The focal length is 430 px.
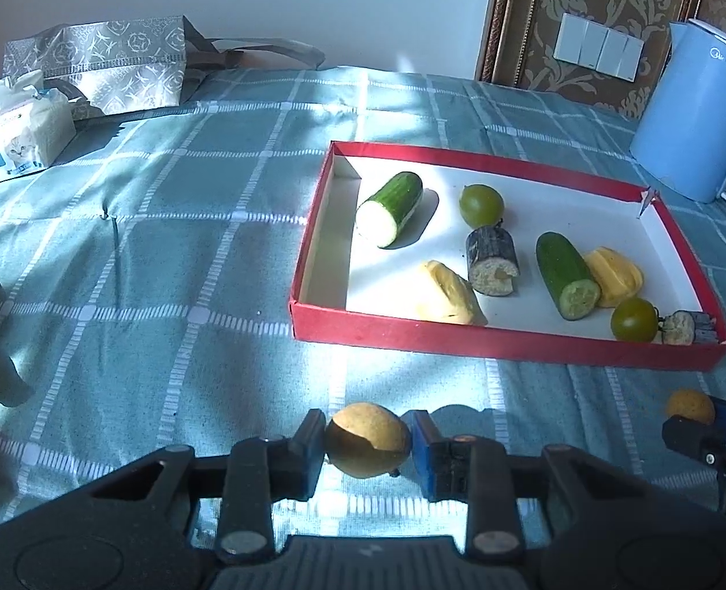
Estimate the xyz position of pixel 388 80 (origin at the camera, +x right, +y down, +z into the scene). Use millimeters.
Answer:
(35, -300, 549)

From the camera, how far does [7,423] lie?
188 millimetres

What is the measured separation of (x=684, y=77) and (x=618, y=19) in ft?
0.87

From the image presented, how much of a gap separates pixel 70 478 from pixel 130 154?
1.103ft

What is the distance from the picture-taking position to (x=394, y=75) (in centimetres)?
56.7

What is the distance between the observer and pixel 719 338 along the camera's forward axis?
240 millimetres

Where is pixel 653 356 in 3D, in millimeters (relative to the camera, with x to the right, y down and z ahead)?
(191, 38, 235)

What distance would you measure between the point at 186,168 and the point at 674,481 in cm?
46.2

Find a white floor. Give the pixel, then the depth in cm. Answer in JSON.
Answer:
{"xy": [521, 308], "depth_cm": 27.8}

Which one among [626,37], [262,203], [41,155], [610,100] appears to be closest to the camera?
[262,203]

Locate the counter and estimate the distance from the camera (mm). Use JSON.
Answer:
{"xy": [154, 190], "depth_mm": 343}

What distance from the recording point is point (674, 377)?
24.7 centimetres

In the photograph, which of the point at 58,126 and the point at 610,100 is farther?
the point at 610,100

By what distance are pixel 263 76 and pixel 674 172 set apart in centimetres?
57.3

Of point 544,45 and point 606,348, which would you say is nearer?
point 606,348

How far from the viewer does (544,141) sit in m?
0.47

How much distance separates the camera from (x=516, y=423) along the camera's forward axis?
0.732 ft

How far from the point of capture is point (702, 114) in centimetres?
37.8

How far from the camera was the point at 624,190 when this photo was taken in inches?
13.92
